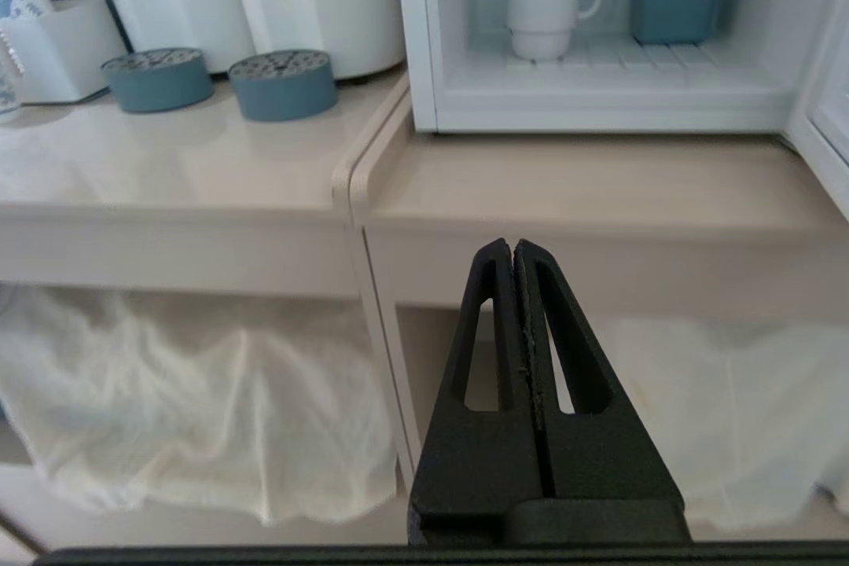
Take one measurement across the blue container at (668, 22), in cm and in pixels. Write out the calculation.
Real span: about 8.6 cm
Edges: (631, 22), (715, 22)
Apparent span = 715 - 631 = 84 px
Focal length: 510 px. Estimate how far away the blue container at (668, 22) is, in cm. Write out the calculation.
Depth = focal length * real span / apparent span = 510 * 8.6 / 84 = 52.2 cm
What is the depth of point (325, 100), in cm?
60.2
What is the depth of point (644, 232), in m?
0.395
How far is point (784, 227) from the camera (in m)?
0.379
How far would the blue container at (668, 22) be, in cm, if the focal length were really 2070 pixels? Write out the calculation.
Depth = focal length * real span / apparent span = 2070 * 8.6 / 84 = 211.9 cm
